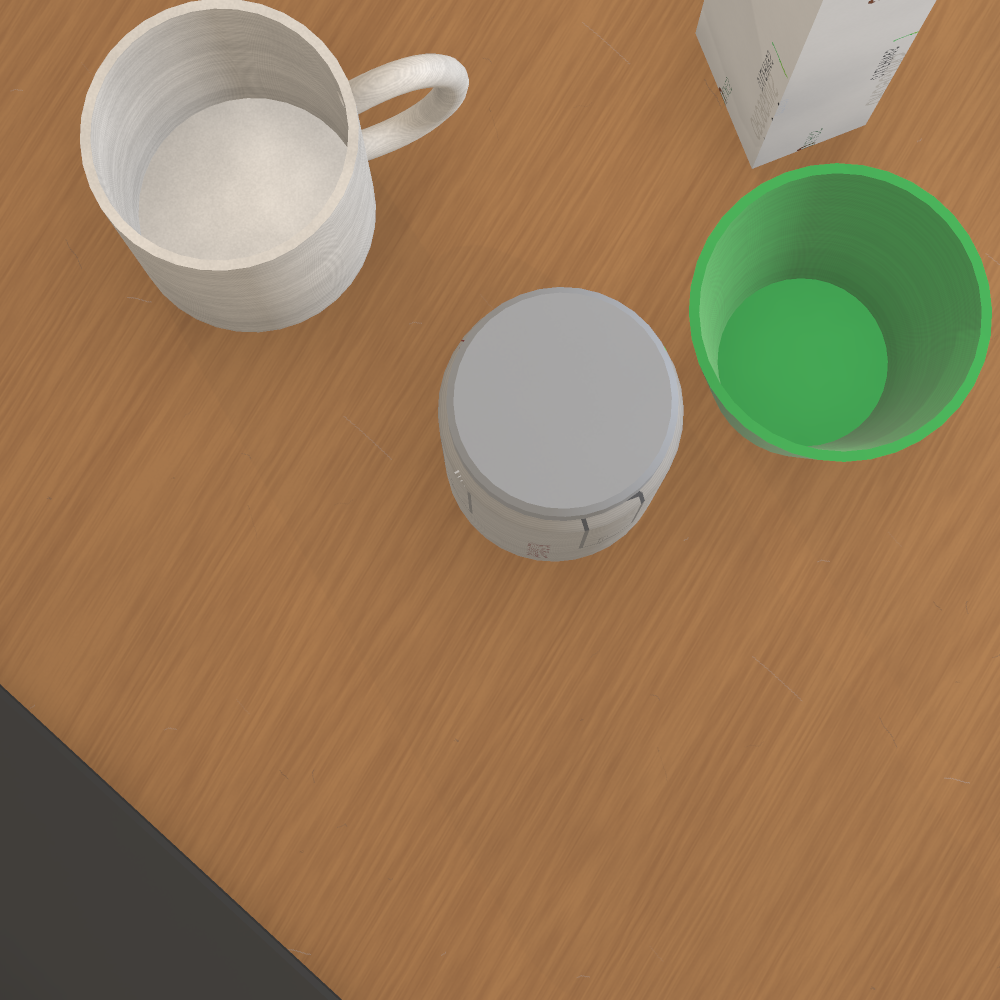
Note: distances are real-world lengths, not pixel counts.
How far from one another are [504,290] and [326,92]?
9.1 cm

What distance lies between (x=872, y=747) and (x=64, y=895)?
25.9 centimetres

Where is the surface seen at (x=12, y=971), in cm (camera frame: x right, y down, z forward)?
(-15.1, 14.6, 73.4)

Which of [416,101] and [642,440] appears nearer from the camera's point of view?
[642,440]

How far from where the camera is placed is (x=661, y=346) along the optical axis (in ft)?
2.13

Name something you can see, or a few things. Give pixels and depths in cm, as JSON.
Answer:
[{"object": "mug", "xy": [247, 157], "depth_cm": 77.0}, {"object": "jar", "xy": [558, 422], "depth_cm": 64.7}]

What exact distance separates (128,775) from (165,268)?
169 mm

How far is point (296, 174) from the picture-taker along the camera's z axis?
769 mm

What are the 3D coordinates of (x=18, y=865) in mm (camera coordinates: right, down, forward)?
(-150, 114, 738)

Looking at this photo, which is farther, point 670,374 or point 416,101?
point 416,101

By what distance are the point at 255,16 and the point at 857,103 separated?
19.1 centimetres

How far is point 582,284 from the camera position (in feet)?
2.52

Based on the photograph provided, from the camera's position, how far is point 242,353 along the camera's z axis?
2.515ft

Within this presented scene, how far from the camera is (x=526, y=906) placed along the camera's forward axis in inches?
29.39

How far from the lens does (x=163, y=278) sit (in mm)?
713

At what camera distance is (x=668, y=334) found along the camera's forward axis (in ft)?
2.52

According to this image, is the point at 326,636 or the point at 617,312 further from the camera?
the point at 326,636

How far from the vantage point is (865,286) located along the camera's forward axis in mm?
753
